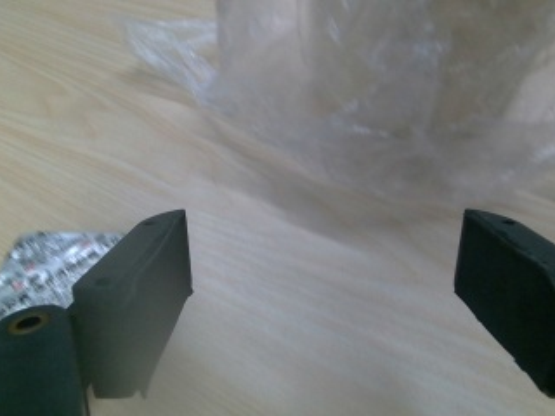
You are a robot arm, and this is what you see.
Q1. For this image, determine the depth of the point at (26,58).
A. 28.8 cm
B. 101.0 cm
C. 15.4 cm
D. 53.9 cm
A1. A. 28.8 cm

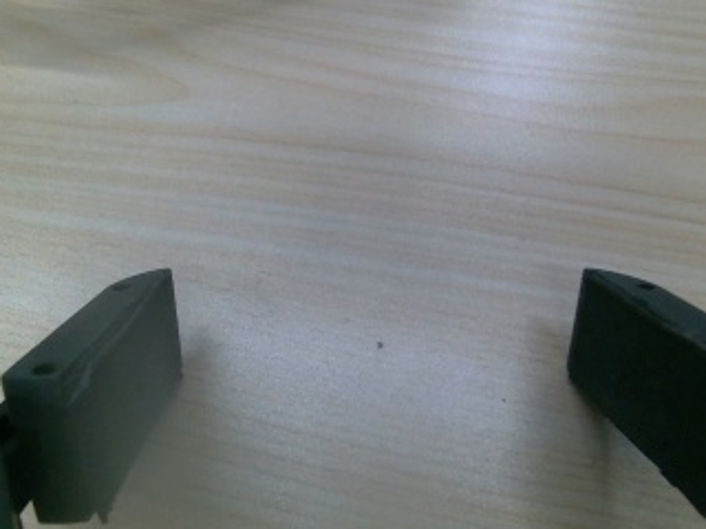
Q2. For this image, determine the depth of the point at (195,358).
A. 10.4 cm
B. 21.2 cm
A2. A. 10.4 cm

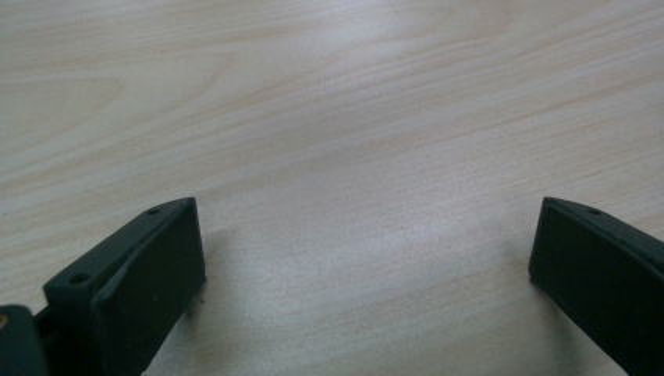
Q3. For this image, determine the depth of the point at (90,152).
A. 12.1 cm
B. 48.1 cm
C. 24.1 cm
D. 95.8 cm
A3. A. 12.1 cm

